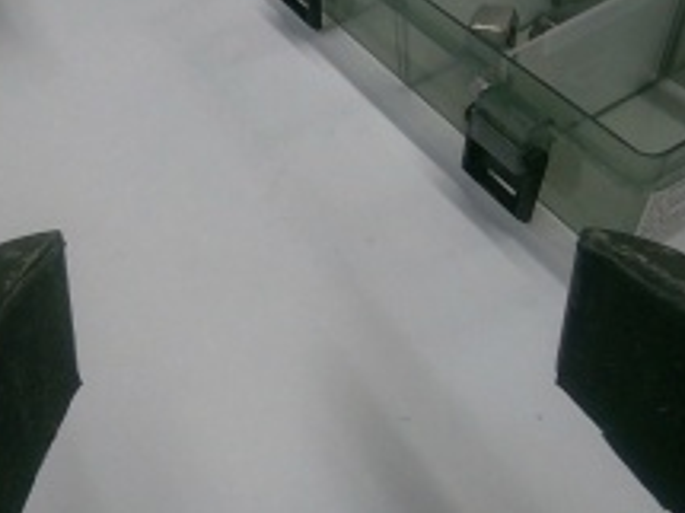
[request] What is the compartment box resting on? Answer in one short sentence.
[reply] The compartment box is on a white surface.
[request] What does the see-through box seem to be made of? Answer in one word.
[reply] Plastic
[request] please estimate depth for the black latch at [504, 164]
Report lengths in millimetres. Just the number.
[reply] 188
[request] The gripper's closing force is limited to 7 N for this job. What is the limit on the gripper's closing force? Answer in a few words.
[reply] 7 N
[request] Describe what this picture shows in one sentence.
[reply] Two dark gripper fingers are held open over a plain white surface, with part of a see-through compartment box with black latches at the upper right.
